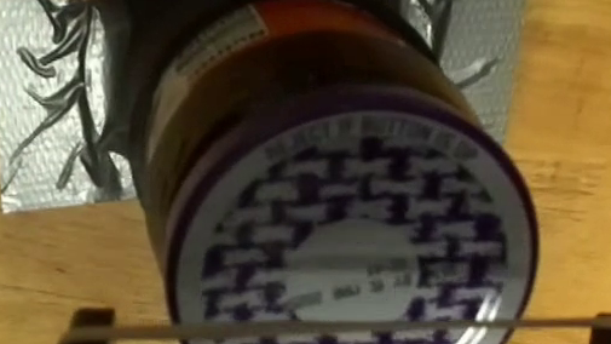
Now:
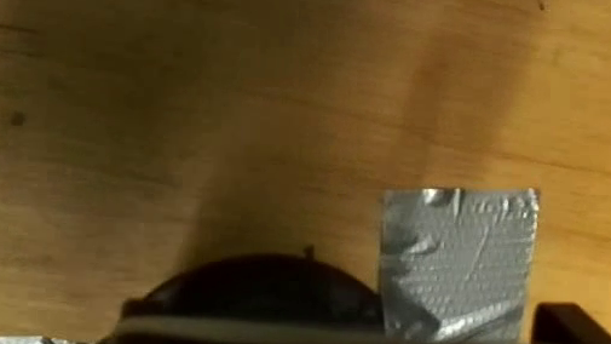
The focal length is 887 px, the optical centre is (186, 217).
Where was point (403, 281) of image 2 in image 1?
out of view
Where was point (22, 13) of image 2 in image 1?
out of view
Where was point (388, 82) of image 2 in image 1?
out of view
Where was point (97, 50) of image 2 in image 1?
out of view
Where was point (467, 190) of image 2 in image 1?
out of view
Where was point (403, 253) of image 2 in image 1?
out of view
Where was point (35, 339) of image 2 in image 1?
out of view
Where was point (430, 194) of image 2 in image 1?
out of view
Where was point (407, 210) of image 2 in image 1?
out of view
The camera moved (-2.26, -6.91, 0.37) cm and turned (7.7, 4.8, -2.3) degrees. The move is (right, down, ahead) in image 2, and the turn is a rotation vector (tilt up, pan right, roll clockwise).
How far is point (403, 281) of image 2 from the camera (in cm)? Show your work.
In image 1: out of view, so can't triangulate
Depth by eye: about 27.1 cm
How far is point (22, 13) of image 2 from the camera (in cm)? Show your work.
In image 1: out of view, so can't triangulate
Depth by eye: about 23.7 cm
